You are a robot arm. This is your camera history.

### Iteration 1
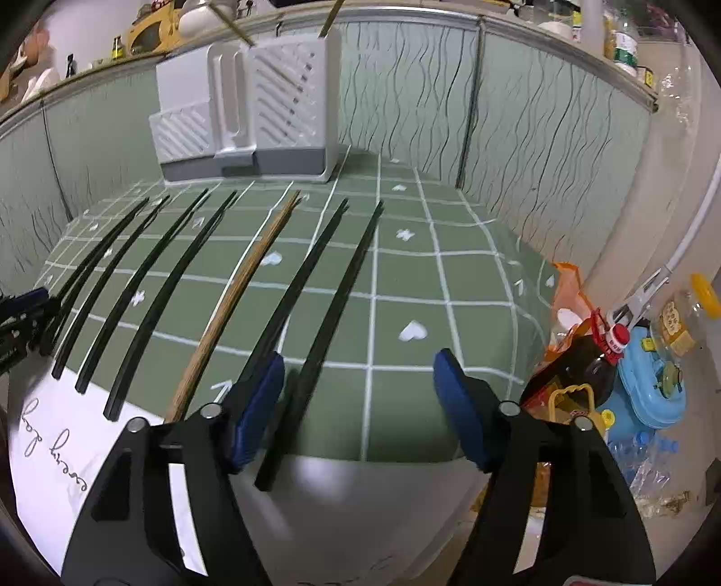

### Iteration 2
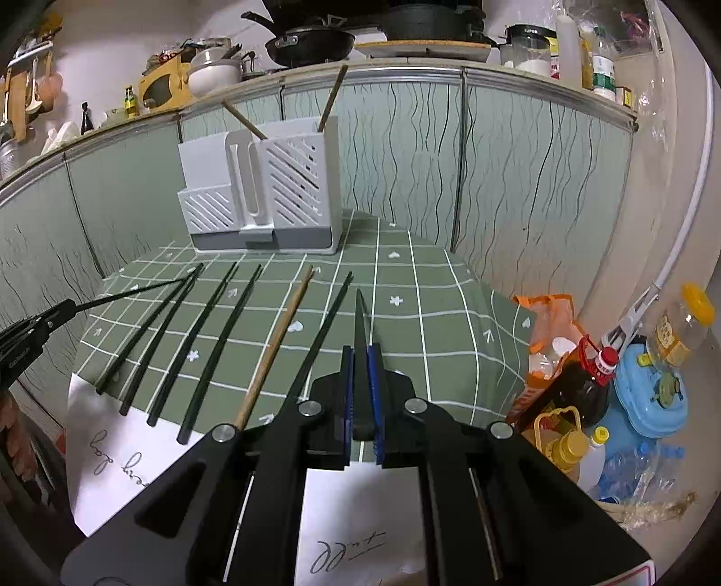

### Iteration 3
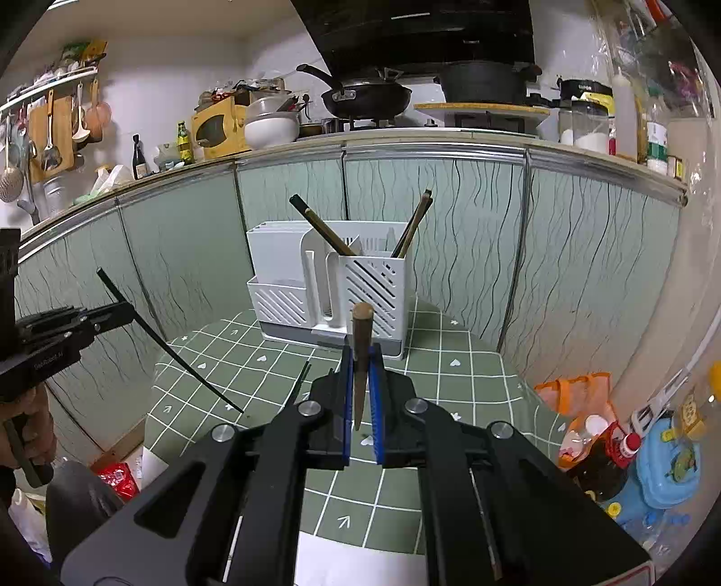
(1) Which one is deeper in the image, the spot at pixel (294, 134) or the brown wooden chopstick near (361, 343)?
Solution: the spot at pixel (294, 134)
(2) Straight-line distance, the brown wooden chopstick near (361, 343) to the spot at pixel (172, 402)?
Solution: about 385 mm
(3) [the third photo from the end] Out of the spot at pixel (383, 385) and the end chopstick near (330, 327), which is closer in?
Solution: the spot at pixel (383, 385)
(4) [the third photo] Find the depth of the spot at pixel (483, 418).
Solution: about 286 mm
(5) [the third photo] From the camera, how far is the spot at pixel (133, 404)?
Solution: about 620 mm
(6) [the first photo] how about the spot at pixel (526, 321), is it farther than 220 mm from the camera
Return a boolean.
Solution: false
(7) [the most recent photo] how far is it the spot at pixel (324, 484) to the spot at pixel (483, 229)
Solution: about 573 mm
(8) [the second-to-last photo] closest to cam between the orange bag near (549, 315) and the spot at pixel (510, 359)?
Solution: the spot at pixel (510, 359)
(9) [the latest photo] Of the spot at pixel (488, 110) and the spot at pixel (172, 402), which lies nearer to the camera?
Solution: the spot at pixel (172, 402)
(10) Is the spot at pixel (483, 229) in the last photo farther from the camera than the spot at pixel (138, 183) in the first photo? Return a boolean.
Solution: true
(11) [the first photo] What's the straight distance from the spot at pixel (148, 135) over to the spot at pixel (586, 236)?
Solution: about 1280 mm
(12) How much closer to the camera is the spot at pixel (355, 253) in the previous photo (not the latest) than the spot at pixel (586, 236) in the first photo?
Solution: 116 mm
